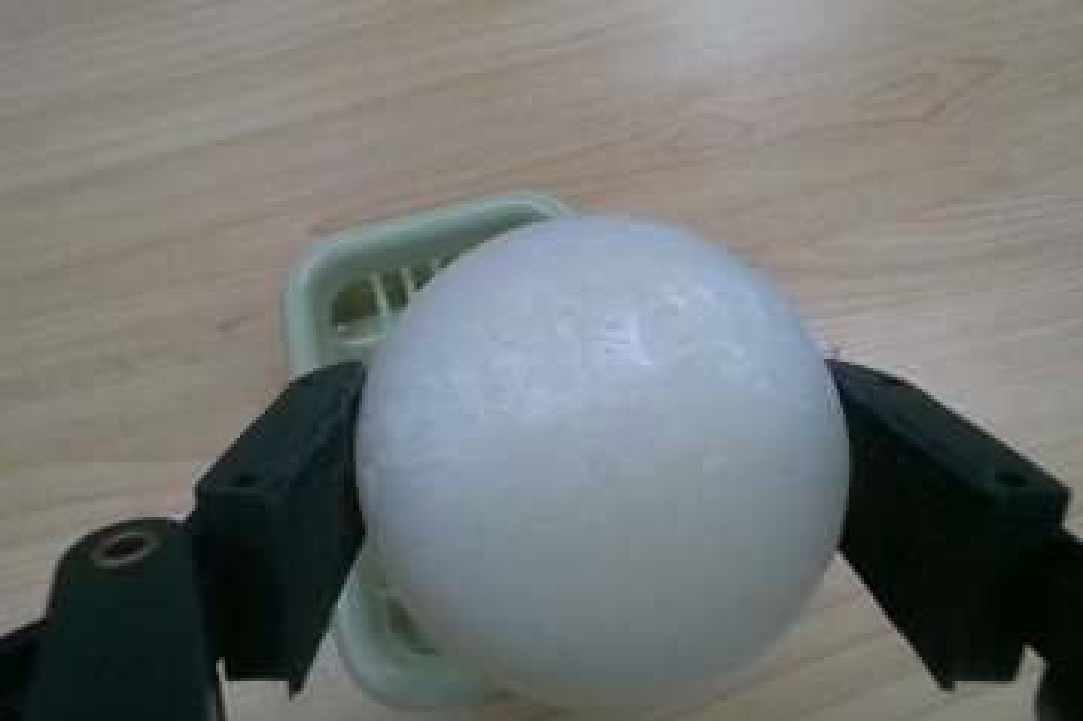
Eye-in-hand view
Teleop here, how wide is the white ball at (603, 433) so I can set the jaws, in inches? Around 2.4 in.
